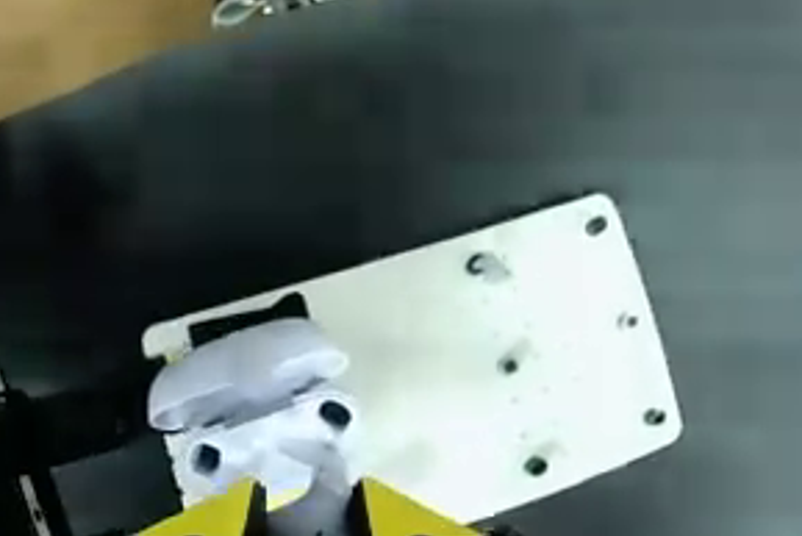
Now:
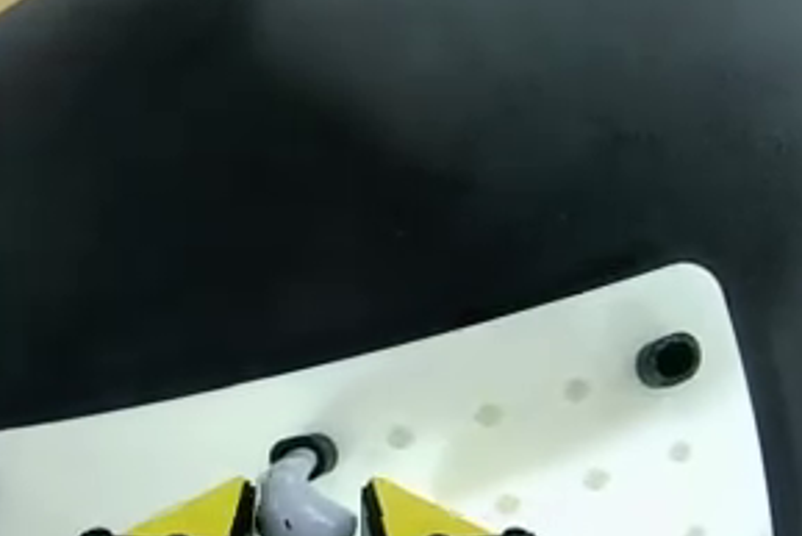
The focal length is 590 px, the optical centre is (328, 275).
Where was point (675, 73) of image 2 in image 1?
[601, 122]
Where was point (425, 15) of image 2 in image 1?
[499, 90]
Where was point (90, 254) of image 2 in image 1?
[349, 191]
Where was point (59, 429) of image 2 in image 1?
[352, 274]
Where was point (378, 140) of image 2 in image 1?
[486, 145]
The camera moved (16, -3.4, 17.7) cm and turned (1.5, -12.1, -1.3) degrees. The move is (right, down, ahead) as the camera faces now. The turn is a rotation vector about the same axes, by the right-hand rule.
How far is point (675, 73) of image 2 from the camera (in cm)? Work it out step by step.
Match in image 1: (601, 122)
Lens distortion: too large to triangulate
Depth: about 13.2 cm
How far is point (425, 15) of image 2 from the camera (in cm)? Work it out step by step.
Match in image 1: (499, 90)
Lens distortion: too large to triangulate
Depth: about 15.5 cm
